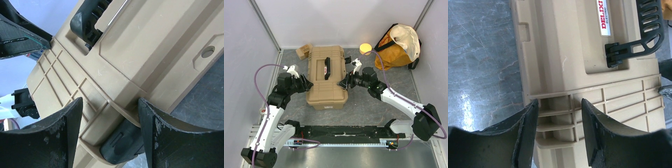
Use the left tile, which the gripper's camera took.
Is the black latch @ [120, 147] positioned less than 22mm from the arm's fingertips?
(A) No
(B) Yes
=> A
